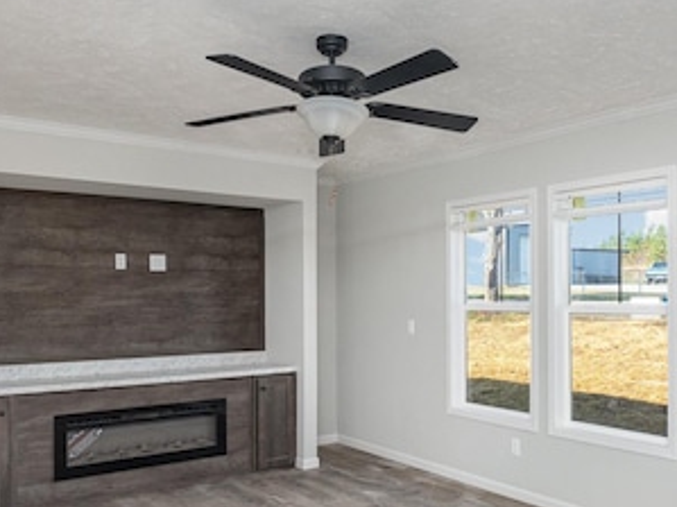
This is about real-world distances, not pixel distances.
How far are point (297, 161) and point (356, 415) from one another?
2457 mm

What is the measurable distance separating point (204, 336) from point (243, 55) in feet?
10.6

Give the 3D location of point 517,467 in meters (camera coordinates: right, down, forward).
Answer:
(1.29, 1.54, 4.89)

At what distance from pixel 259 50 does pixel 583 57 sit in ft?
5.06

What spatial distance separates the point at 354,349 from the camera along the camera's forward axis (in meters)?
6.59

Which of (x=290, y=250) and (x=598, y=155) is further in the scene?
(x=290, y=250)

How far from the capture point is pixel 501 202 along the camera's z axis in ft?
17.0

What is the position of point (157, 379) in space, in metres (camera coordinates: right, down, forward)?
(-1.37, 0.96, 5.25)

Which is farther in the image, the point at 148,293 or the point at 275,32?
the point at 148,293

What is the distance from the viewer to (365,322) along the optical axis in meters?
6.45

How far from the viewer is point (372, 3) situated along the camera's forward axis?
276cm

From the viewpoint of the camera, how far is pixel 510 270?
5.23 meters

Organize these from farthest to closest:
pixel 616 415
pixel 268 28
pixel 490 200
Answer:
pixel 490 200
pixel 616 415
pixel 268 28

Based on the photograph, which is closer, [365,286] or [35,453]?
[35,453]

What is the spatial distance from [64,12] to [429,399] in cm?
401

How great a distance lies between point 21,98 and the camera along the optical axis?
13.2 feet

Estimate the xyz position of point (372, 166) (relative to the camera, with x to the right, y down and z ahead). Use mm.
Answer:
(297, -740, 6096)

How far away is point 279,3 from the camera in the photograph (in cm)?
276

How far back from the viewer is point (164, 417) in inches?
208

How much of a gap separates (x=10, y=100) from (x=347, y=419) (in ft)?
13.4

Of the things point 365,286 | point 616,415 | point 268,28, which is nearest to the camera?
point 268,28

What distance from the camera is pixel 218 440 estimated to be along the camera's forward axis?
18.2ft

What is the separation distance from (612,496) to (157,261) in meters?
3.85
